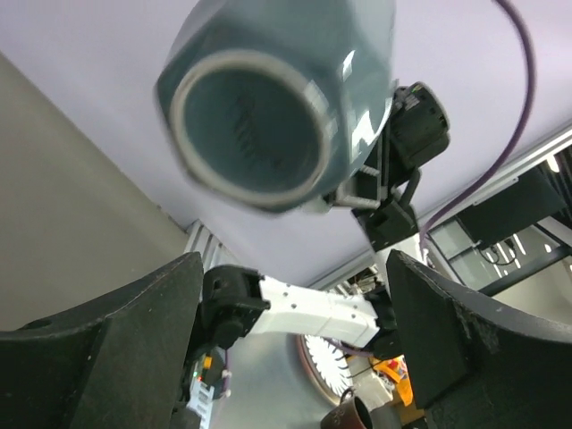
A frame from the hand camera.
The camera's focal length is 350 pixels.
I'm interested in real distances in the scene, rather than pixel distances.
Work out how far the spot at pixel 191,226 is from the spot at pixel 559,47. No need to be exact. Answer: 782 millimeters.
Who is nearer to the camera, the spot at pixel 194,88 or the spot at pixel 559,47? Answer: The spot at pixel 194,88.
How far does the spot at pixel 114,168 lie from the point of view of this shot? No need to be exact. Answer: 608 millimeters.
Give the depth of the spot at pixel 28,172 relative to the camera. No need to be exact. Answer: 441 millimeters.
How far is it from the spot at pixel 194,88 over to the spot at pixel 515,42? No need to be exact. Answer: 731 millimeters.
Estimate the camera's range to the spot at pixel 434,20. No need to be exact. Answer: 591 millimeters.
Estimate the camera's range to the spot at pixel 515,42. No need to be exact. Answer: 617 millimeters.
what's the real distance the spot at pixel 114,168 to the spot at pixel 434,20
No need to be exact. Answer: 609 millimeters.
